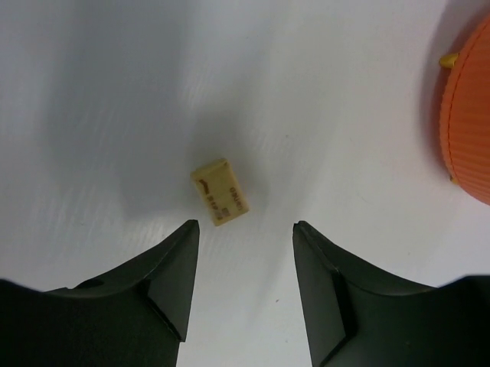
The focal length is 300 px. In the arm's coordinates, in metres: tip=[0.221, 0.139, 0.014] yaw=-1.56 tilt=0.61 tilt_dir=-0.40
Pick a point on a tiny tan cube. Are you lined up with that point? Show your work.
Tiny tan cube: pixel (215, 180)
Spot straight below the gripper: (233, 213)
Offset right in the picture: about -0.010 m
Offset up in the picture: about 0.020 m
Picture right, in the arm's axes = (cos(yaw), sin(yaw)) = (cos(-1.56), sin(-1.56)) = (0.011, -1.000)
Picture up, in the arm's axes = (-sin(yaw), cos(yaw)) = (1.000, 0.011)
Move = offset right * picture right + offset up * picture up = -0.010 * (0.011, -1.000) + 0.020 * (1.000, 0.011) = (0.020, 0.010) m
New position = tip + move = (0.221, 0.139) + (0.020, 0.010) = (0.241, 0.149) m
Length of the move = sqrt(0.020^2 + 0.010^2) = 0.022 m
Lined up (within 0.02 m)? 0.022 >= 0.02, so no
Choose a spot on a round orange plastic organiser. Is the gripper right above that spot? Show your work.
Round orange plastic organiser: pixel (465, 108)
Spot straight below the gripper: (233, 213)
Offset right in the picture: about 0.134 m
Offset up in the picture: about 0.056 m
Picture right, in the arm's axes = (cos(yaw), sin(yaw)) = (cos(-1.56), sin(-1.56)) = (0.011, -1.000)
Picture up, in the arm's axes = (-sin(yaw), cos(yaw)) = (1.000, 0.011)
Move = offset right * picture right + offset up * picture up = 0.134 * (0.011, -1.000) + 0.056 * (1.000, 0.011) = (0.057, -0.133) m
New position = tip + move = (0.221, 0.139) + (0.057, -0.133) = (0.278, 0.006) m
Length of the move = sqrt(0.057^2 + (-0.133)^2) = 0.145 m
Lined up (within 0.02 m)? 0.145 >= 0.02, so no
